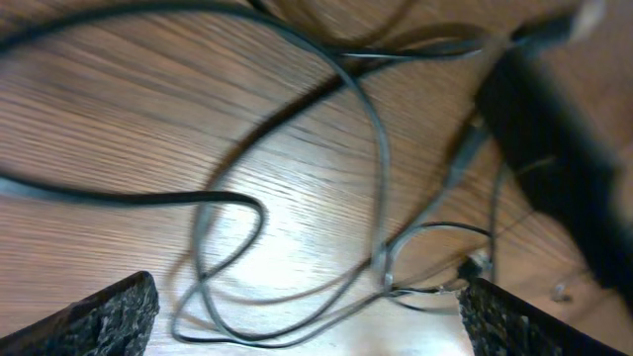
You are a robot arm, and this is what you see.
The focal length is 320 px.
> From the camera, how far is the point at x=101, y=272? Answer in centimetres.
13.6
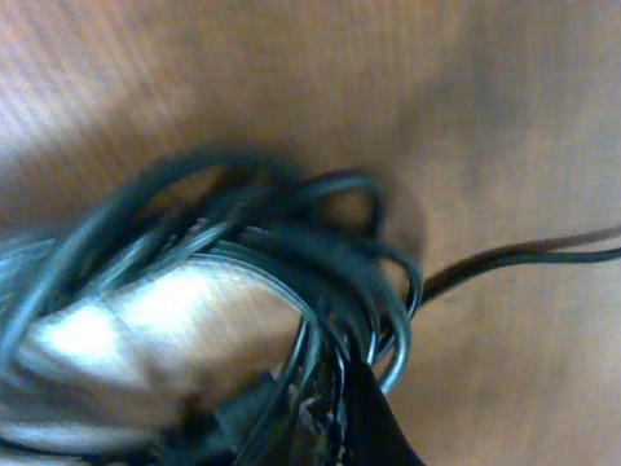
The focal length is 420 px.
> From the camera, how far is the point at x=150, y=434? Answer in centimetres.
11.7
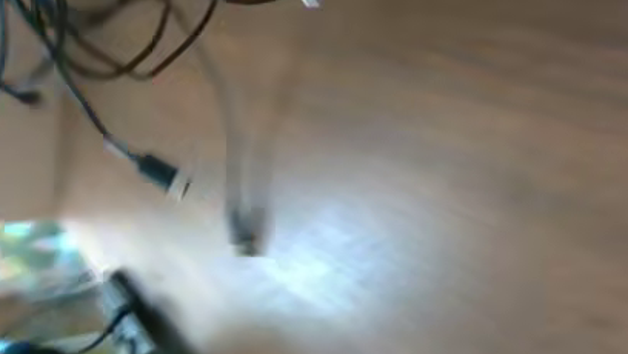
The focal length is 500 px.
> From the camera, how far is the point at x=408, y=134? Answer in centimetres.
28.2
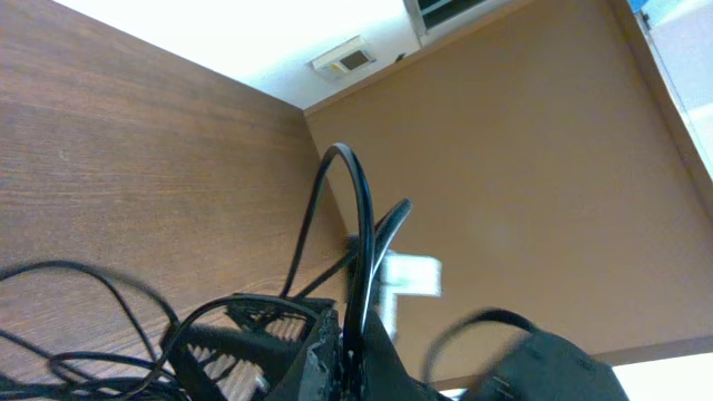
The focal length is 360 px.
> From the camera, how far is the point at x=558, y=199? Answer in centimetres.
84.4
